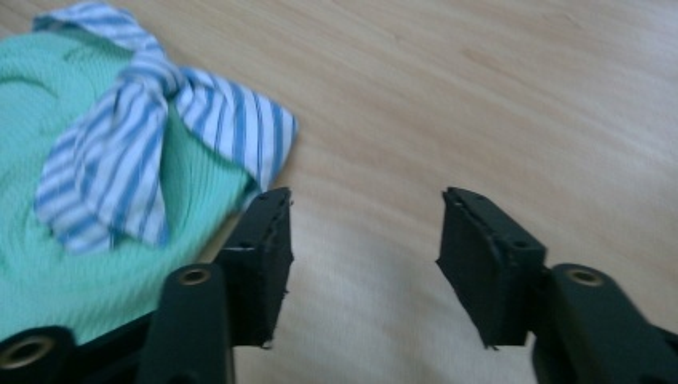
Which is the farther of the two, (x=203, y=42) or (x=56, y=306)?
(x=203, y=42)

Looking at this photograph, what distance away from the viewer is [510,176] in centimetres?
14.8

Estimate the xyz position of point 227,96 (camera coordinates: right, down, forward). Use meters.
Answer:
(-0.046, -0.039, 0.145)

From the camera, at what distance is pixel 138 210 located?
0.118m

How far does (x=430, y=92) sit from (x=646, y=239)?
4.24 inches

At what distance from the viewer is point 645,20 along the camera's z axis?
200 mm

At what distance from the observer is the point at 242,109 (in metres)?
0.142

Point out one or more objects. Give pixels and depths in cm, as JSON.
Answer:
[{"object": "striped collar", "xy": [120, 152], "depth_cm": 12.1}]

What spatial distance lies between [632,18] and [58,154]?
0.982 ft

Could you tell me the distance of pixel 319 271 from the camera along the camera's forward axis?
12.7 centimetres

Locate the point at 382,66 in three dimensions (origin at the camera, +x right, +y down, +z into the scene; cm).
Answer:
(2.3, -6.4, 17.7)

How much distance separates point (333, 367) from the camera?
112 mm

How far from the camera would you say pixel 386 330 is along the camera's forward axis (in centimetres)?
11.8

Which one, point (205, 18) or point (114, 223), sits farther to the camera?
point (205, 18)

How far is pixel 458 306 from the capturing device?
0.402 feet

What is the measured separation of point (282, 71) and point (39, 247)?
0.124 m

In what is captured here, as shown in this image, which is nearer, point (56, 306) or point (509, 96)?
point (56, 306)

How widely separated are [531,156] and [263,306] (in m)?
0.136
